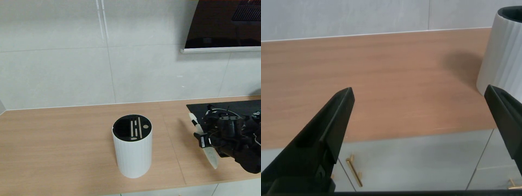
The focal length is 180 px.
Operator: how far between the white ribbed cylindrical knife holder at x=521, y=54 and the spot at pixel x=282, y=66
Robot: 705 millimetres
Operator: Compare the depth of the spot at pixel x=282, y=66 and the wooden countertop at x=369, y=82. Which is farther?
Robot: The spot at pixel x=282, y=66
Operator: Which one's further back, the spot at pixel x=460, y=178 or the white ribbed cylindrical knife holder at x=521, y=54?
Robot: The spot at pixel x=460, y=178
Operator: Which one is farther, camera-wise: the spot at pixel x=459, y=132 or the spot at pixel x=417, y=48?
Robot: The spot at pixel x=417, y=48
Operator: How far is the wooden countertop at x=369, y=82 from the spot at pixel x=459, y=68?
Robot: 278 millimetres
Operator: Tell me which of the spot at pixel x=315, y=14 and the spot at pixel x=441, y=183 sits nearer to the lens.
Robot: The spot at pixel x=441, y=183
